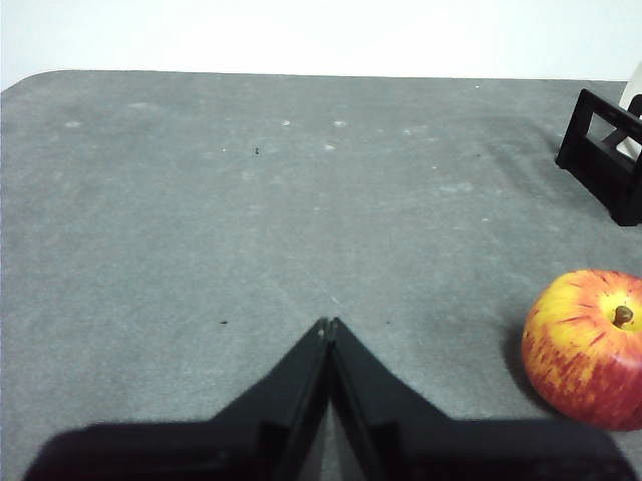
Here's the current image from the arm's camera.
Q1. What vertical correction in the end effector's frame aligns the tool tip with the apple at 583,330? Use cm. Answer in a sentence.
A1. The up/down offset of the apple at 583,330 from the tool axis, in gripper coordinates, is 3.5 cm down.

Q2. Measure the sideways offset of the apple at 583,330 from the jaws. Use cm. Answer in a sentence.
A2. The side offset from the fingertips to the apple at 583,330 works out to 11.1 cm right.

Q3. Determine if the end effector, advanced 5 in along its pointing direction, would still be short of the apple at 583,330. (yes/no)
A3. No.

